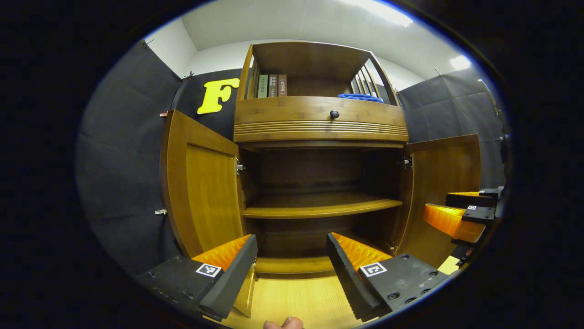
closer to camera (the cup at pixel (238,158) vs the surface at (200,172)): No cup in this image.
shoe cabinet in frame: True.
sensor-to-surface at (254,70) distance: 54.5 centimetres.
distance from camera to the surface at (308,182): 75.9 centimetres.
